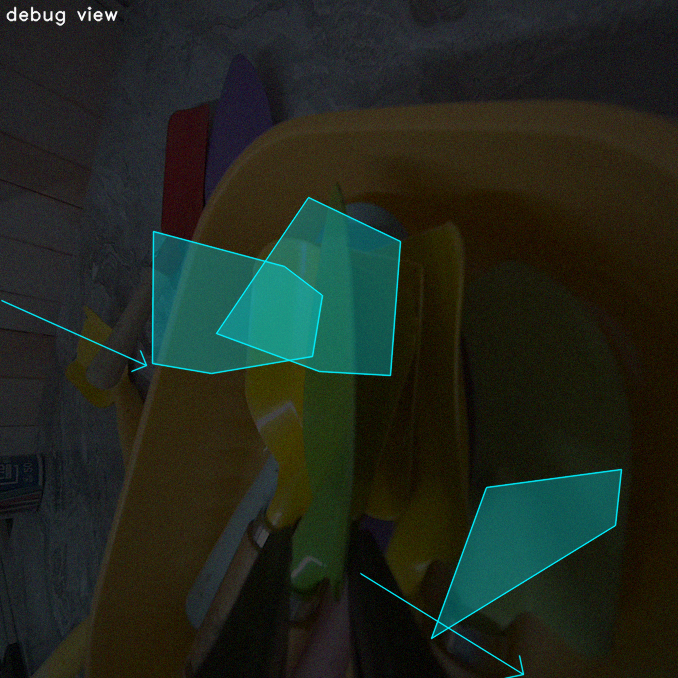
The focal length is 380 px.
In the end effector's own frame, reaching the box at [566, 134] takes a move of 4.3 cm to the right, 8.7 cm up and 1.3 cm forward.
